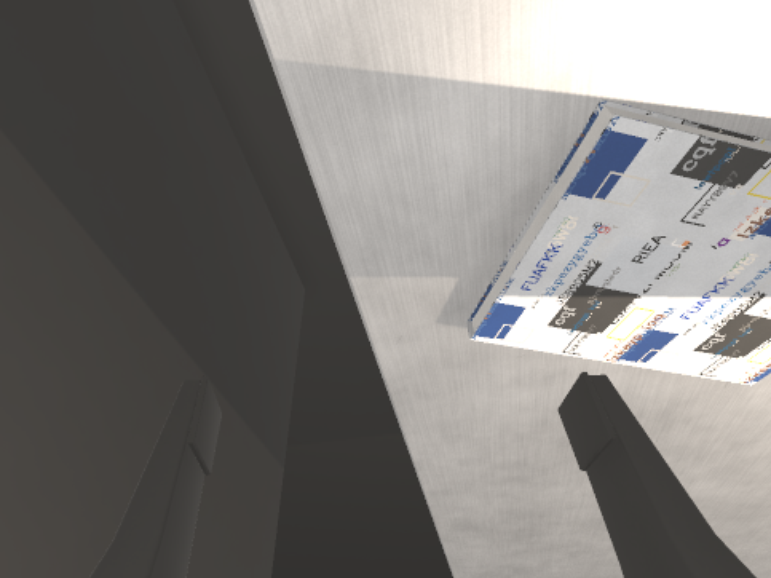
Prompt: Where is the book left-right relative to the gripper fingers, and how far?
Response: Right 4.7 inches.

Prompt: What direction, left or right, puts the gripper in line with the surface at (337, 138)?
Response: Left.

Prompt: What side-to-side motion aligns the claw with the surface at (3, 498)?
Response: Left 12.1 inches.

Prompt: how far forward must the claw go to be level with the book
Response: ~3.4 inches.

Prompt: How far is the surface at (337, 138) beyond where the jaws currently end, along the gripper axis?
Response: ~4.1 inches.

